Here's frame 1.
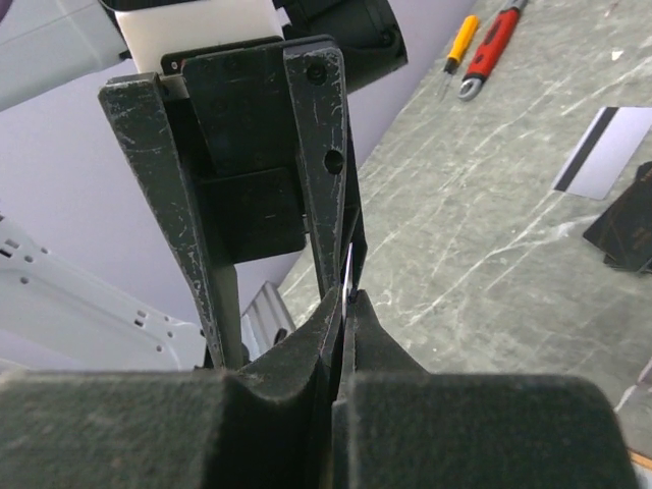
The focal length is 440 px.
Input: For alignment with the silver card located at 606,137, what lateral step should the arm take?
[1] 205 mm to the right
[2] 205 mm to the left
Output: [1] 205 mm to the right
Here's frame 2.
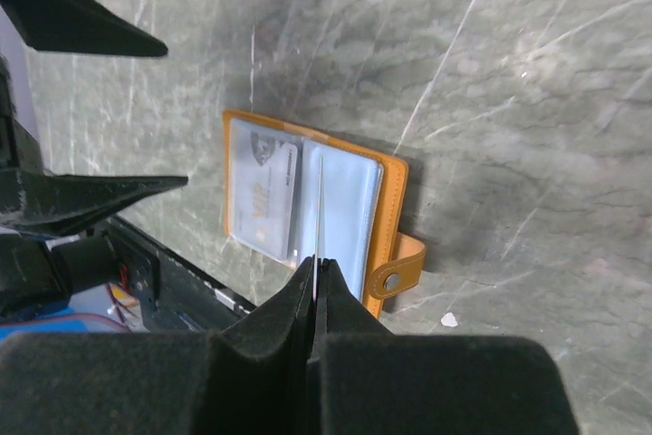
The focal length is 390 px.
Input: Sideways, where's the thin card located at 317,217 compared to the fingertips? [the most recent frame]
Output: 6 mm to the left
